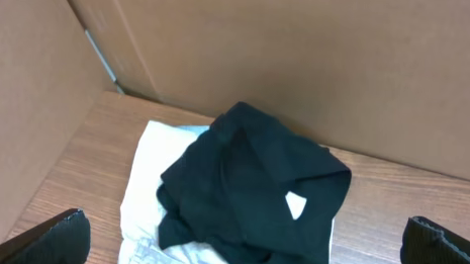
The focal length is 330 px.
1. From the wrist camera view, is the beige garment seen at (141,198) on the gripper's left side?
yes
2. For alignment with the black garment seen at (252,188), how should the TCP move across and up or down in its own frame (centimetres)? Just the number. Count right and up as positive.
[+0.6, -17.2]
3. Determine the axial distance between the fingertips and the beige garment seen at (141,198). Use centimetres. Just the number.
26.6
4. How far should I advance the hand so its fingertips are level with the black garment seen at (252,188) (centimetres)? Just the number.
22.9
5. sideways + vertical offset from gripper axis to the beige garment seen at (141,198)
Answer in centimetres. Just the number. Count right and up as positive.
[-14.0, -21.9]
